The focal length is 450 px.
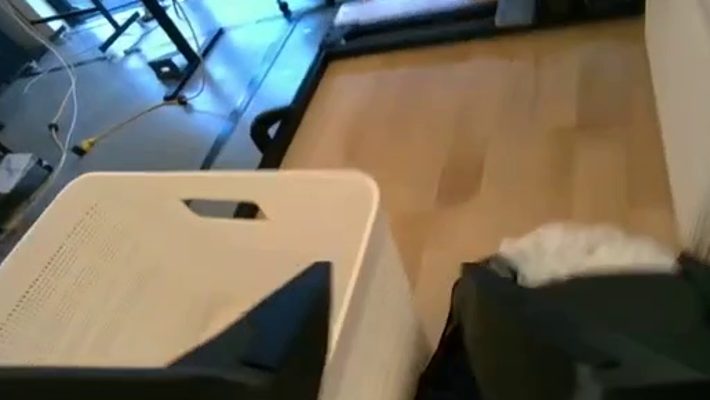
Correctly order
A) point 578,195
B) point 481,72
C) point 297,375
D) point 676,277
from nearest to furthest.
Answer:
point 297,375 → point 676,277 → point 578,195 → point 481,72

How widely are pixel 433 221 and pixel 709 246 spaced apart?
0.792ft

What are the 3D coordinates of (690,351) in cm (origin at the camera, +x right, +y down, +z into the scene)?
(20.6, 9.3, 27.4)

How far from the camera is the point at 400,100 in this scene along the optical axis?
0.653m

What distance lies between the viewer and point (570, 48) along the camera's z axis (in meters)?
0.595

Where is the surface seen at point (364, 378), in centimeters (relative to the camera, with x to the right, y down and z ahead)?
(0.5, 9.7, 24.1)

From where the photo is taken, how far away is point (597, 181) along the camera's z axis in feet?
1.499

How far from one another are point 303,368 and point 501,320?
0.121 feet

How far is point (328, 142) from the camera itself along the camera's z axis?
2.122ft

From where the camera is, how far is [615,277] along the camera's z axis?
1.052 feet

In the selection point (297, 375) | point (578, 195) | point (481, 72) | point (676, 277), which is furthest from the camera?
point (481, 72)

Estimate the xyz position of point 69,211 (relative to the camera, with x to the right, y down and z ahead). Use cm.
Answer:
(-24.1, 1.0, 36.9)

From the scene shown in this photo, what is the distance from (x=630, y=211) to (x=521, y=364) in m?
0.419

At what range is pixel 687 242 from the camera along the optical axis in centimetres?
36.6

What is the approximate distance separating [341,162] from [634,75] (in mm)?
370

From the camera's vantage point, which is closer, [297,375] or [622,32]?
[297,375]

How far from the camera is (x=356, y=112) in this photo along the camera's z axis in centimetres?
67.0

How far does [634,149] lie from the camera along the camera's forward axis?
465mm

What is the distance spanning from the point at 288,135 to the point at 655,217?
1.528 ft

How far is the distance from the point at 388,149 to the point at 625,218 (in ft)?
0.940

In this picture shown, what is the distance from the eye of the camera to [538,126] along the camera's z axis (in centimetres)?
53.3

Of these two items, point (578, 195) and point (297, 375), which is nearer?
point (297, 375)

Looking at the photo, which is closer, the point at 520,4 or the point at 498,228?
the point at 498,228
